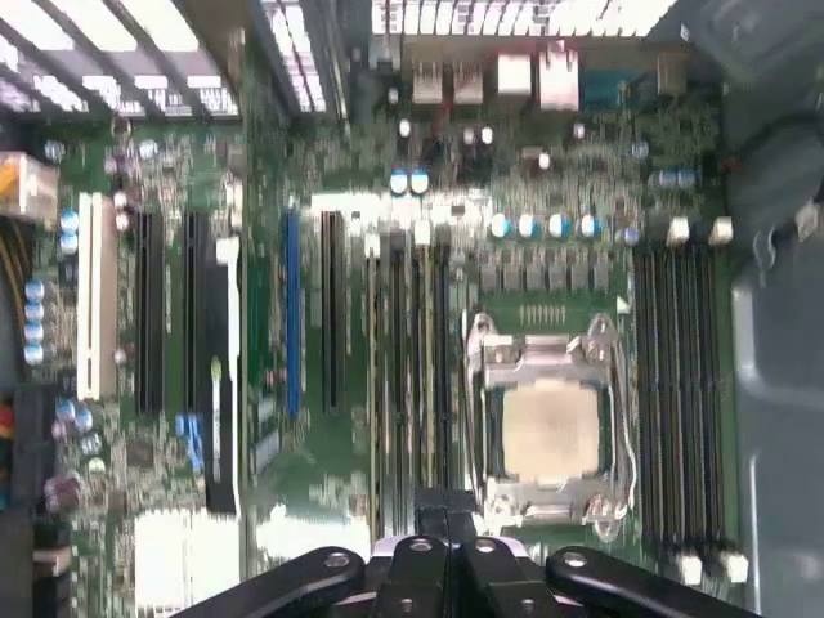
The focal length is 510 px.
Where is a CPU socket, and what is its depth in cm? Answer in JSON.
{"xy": [550, 456], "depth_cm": 22.6}
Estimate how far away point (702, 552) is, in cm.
22.2
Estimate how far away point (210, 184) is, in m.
0.232
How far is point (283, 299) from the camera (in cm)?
21.2
